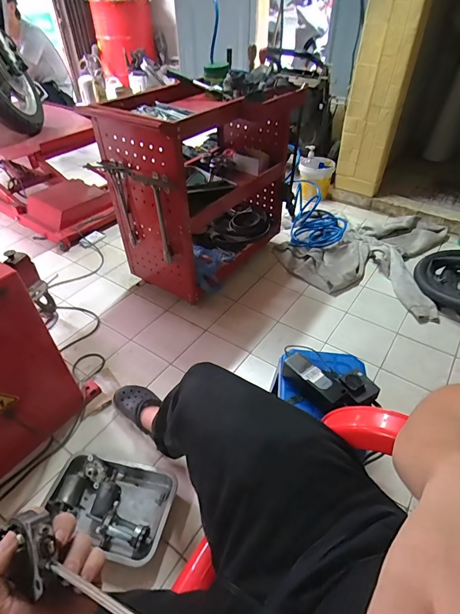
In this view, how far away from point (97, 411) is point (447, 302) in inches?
55.82

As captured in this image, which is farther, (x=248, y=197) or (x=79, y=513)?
(x=248, y=197)

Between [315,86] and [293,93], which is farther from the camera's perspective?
[315,86]

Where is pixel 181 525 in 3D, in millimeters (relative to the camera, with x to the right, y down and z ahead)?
(-120, 544, 883)

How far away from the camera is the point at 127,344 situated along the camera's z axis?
134.4 centimetres

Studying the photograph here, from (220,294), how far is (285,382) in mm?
718

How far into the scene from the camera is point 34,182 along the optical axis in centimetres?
220.6

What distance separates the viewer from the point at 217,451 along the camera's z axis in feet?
1.60

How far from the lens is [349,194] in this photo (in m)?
2.35

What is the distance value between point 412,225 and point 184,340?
1.50 metres

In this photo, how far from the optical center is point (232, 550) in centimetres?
39.0

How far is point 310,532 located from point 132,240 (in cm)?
123.0

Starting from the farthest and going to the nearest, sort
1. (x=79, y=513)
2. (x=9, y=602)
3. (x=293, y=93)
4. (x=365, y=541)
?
1. (x=293, y=93)
2. (x=79, y=513)
3. (x=365, y=541)
4. (x=9, y=602)

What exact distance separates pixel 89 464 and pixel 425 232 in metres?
2.02

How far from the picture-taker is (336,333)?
1.38 m

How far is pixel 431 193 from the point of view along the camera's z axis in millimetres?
2444

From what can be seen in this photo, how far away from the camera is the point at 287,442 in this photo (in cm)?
44.3

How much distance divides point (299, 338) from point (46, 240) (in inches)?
57.94

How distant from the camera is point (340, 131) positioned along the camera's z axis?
254.4cm

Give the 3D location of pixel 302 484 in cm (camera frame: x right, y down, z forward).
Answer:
(8.5, 20.6, 41.2)

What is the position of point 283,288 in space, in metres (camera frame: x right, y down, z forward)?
(0.238, -0.082, 1.592)

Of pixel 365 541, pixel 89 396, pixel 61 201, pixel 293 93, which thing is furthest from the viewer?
pixel 61 201

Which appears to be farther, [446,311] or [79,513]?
[446,311]
